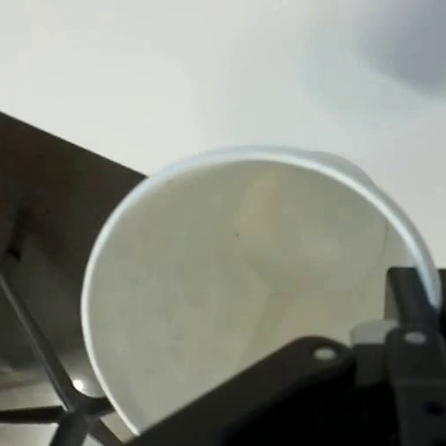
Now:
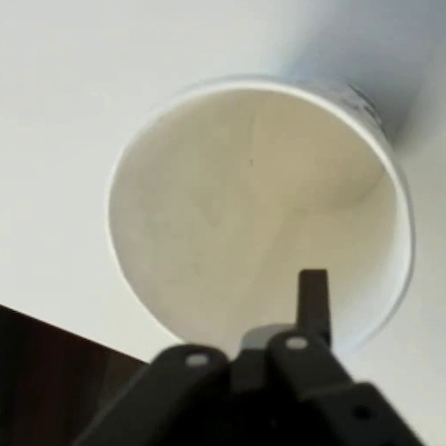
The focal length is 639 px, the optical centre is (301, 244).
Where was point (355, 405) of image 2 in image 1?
on the gripper
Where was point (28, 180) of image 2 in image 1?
out of view
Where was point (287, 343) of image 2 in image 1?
on the gripper
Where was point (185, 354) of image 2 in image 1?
on the gripper
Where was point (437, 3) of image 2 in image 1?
out of view
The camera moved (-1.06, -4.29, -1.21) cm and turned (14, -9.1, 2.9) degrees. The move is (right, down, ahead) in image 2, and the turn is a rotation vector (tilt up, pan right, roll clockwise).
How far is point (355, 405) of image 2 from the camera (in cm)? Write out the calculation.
Match in image 1: it moves with the camera, so can't triangulate
Depth by eye ≈ 9.8 cm
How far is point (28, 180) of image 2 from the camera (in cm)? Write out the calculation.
Match in image 1: out of view, so can't triangulate
Depth by eye ≈ 32.1 cm
